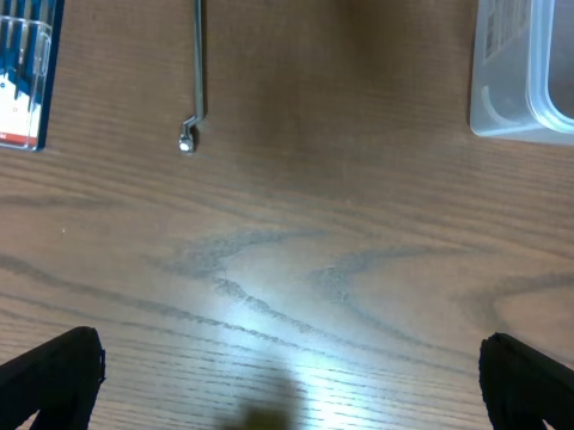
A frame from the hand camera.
Prompt: Were the photo reflected across its horizontal midline, where would the thin metal key located at (187, 145) end up, left or right?
1: left
2: right
Response: 1

Prompt: Using clock directions with 12 straight ahead, is the container located at (545, 100) nearer 3 o'clock or 9 o'clock for someone behind the camera facing the same way?
1: 9 o'clock
2: 3 o'clock
Response: 2

